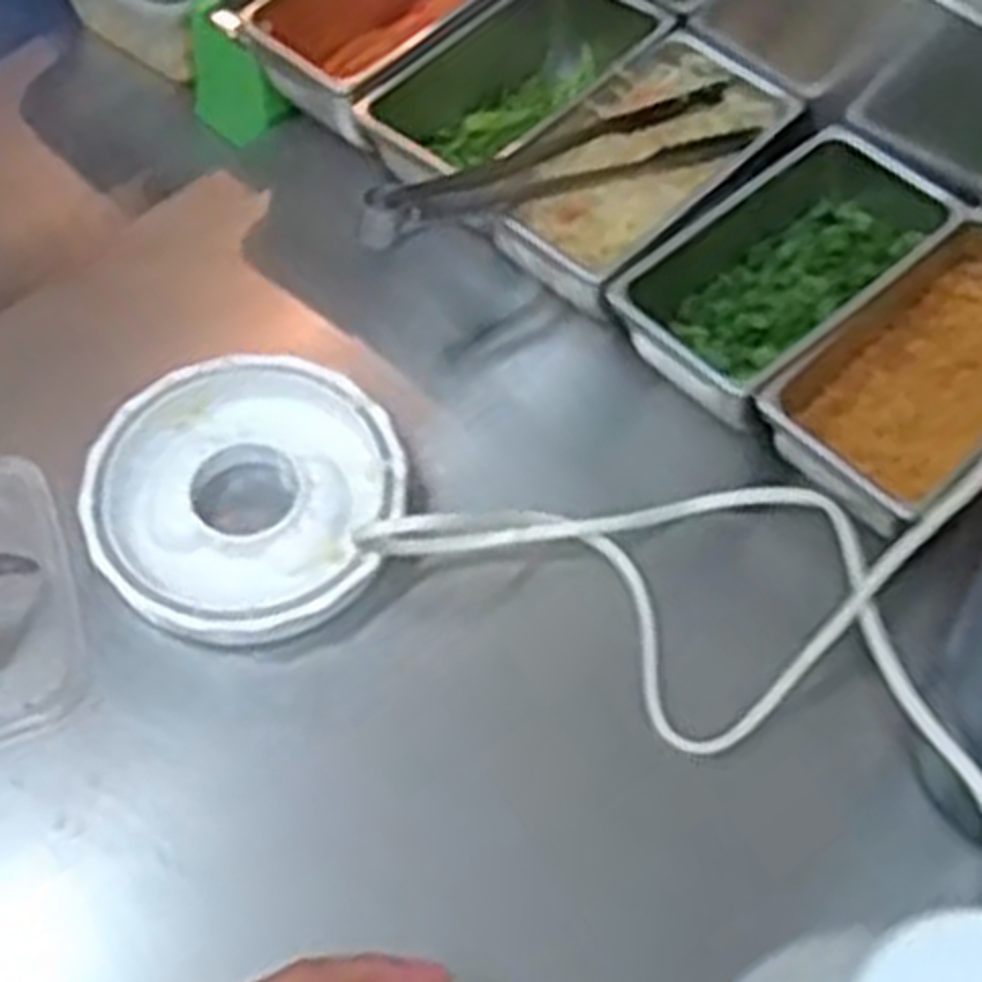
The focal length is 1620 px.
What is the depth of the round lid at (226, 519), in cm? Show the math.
Endpoints: (77, 501), (411, 501)
Actual size: about 13.2 cm
Apparent size = 411 - 77 = 334 px
Depth = focal length * actual size / apparent size = 1620 * 13.2 / 334 = 64.0 cm
